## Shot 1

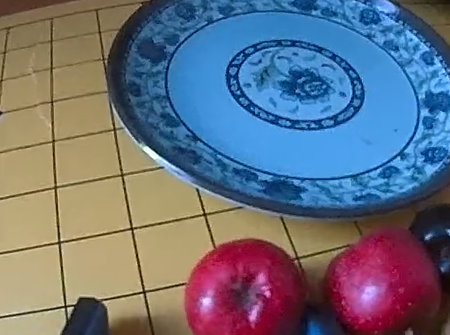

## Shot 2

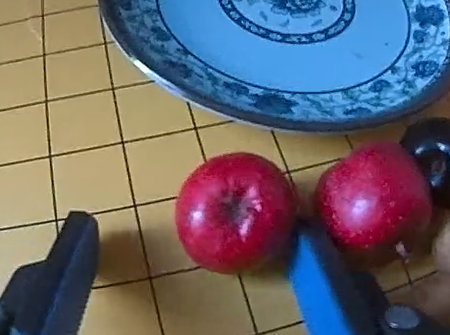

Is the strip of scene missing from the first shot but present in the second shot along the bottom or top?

bottom

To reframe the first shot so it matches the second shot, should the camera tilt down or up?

down

